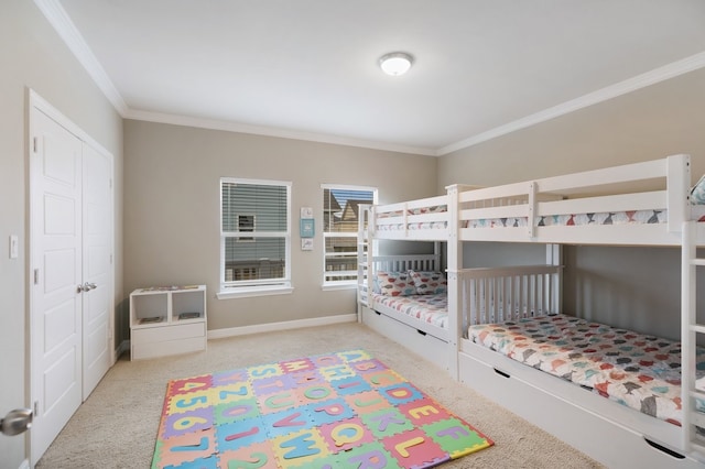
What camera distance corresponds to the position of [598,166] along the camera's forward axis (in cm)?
316

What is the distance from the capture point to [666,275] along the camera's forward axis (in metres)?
2.69

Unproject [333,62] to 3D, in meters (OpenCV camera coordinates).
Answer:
(-0.15, -1.35, 2.61)

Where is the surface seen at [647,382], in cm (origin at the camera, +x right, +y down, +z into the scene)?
(161, 81, 183)

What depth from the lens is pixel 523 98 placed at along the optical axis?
3.26 m

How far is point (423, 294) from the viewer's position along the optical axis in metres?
4.39

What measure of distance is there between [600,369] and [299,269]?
334 centimetres

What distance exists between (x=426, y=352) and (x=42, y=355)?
2.97 meters

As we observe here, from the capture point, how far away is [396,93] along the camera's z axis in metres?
3.17

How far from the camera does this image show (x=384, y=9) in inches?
78.0

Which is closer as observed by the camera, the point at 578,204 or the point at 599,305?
the point at 578,204

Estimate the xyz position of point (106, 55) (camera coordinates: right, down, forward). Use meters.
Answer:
(-1.87, -1.36, 2.54)

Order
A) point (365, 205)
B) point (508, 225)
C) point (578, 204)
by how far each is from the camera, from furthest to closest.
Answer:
point (365, 205) → point (508, 225) → point (578, 204)

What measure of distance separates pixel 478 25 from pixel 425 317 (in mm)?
2506

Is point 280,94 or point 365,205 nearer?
point 280,94

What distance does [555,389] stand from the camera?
83.2 inches

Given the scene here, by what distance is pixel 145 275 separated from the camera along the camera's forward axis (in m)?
3.74

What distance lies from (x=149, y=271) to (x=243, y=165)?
163 centimetres

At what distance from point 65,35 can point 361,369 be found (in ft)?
11.0

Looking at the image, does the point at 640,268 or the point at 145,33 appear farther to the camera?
the point at 640,268

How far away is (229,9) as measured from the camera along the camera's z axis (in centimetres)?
200

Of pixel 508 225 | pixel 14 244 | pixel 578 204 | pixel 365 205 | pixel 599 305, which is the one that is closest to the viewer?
pixel 14 244

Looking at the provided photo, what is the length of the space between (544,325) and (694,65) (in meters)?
2.28
